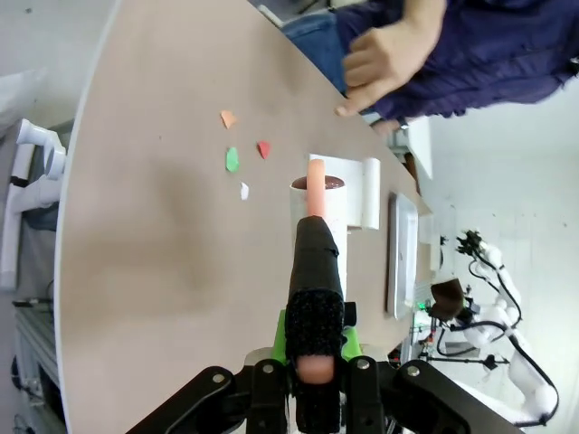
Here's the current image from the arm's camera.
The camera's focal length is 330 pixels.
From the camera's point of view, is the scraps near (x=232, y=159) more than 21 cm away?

Yes

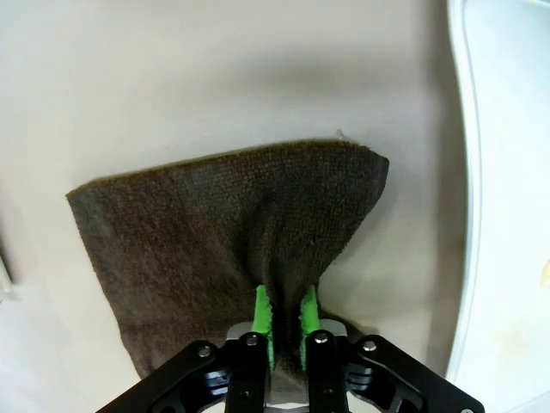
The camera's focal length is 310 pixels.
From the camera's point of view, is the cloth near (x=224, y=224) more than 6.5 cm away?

Yes

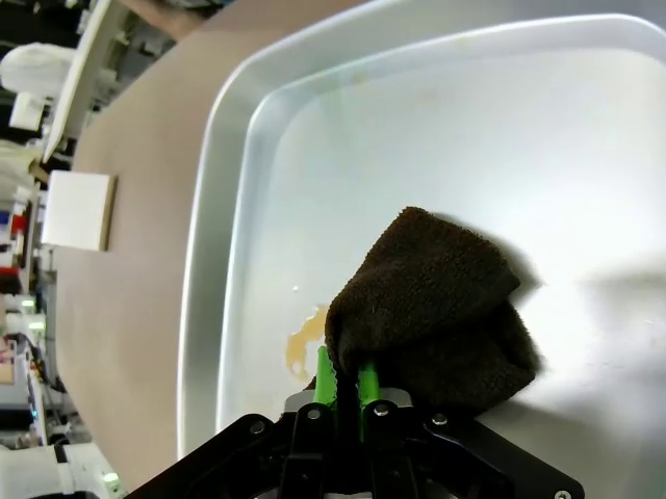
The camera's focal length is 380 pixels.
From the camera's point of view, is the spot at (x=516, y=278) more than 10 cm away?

Yes

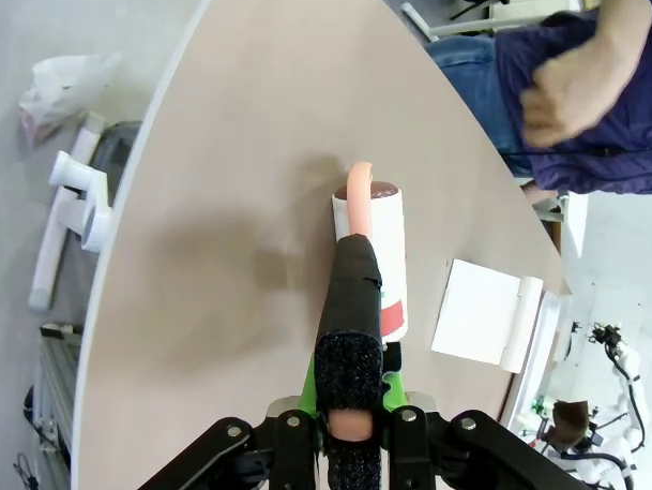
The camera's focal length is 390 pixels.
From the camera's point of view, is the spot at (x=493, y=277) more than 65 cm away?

No

